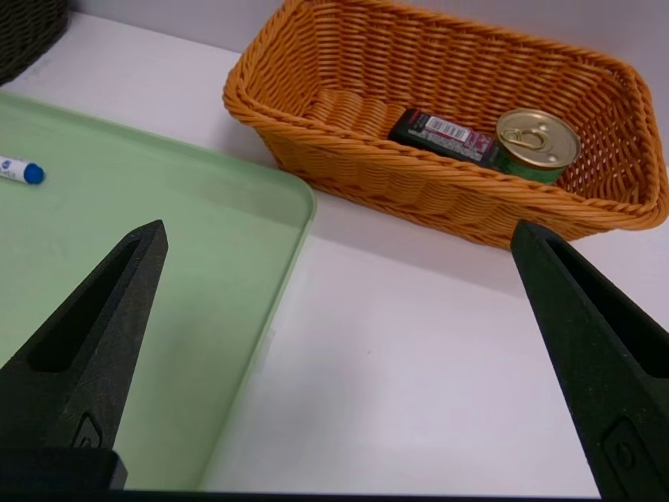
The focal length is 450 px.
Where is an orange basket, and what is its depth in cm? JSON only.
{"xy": [348, 61], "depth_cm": 42.2}
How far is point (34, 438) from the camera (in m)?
0.06
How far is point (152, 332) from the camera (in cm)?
28.9
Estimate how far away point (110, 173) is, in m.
0.36
